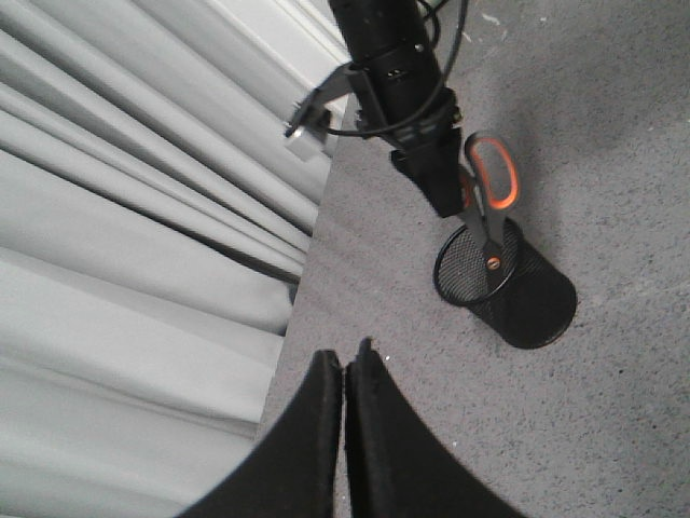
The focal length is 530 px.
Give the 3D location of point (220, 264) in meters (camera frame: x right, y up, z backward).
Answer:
(-0.178, -0.038, -0.756)

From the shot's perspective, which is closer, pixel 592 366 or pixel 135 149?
pixel 592 366

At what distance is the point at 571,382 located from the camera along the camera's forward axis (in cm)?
43.6

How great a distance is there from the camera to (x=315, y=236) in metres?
0.874

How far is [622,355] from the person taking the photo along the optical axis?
0.417m

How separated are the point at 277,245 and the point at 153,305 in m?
0.227

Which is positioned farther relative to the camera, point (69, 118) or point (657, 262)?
point (69, 118)

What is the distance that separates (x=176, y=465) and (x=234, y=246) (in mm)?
293

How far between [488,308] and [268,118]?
0.537 m

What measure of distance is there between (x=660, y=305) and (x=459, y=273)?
6.05 inches

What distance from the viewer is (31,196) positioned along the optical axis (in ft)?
1.968

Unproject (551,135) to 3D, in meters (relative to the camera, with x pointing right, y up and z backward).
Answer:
(0.231, 0.115, -0.599)

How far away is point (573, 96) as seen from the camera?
1.985 feet

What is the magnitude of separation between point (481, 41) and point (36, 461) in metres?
0.780

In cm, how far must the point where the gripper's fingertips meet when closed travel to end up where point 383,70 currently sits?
27.0

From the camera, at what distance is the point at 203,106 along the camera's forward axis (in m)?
0.791

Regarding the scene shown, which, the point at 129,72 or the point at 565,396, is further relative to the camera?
the point at 129,72

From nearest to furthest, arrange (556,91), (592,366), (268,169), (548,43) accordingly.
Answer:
(592,366), (556,91), (548,43), (268,169)

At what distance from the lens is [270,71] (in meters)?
0.883

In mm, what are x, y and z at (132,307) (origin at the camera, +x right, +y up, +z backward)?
(-255, -82, -638)

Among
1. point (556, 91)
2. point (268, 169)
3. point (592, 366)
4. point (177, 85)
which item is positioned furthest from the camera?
point (268, 169)

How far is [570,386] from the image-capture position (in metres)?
0.433

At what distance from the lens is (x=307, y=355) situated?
0.721m

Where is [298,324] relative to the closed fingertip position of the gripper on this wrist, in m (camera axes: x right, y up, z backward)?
(-0.069, -0.094, -0.663)

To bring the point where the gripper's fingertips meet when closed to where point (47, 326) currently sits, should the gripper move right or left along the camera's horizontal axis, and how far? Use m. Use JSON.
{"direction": "left", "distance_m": 0.320}

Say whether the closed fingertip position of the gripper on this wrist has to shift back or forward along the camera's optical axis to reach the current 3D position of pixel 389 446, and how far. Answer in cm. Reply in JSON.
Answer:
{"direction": "back", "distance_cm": 4.0}

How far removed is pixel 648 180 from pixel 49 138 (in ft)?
2.031
